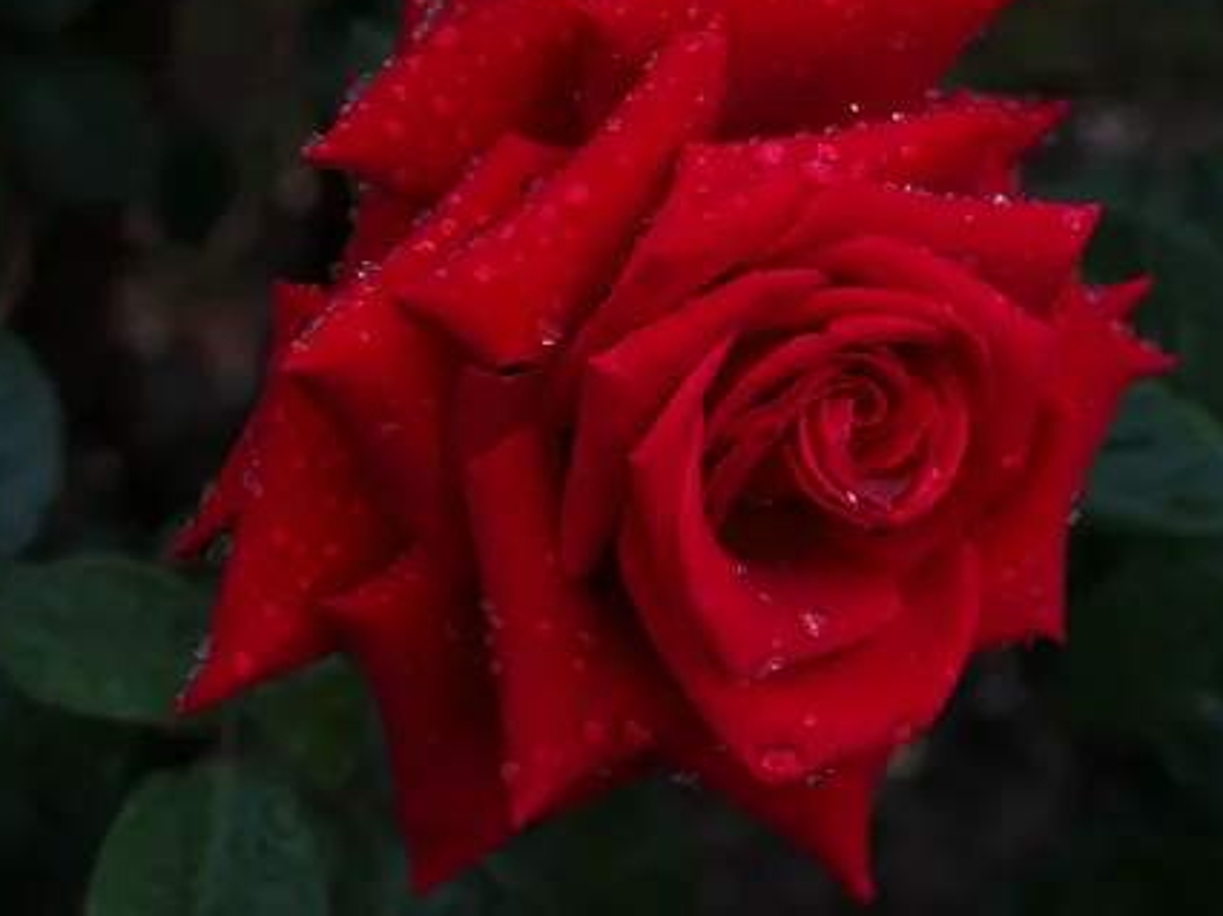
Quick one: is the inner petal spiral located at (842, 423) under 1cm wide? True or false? false
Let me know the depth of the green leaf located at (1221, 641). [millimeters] approximately 355mm
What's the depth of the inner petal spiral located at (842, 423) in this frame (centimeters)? approximately 25.6cm
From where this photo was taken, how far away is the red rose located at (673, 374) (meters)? approximately 0.246m
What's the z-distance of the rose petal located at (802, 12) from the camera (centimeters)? approximately 26.9cm
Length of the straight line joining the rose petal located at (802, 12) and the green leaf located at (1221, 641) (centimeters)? approximately 13.0cm
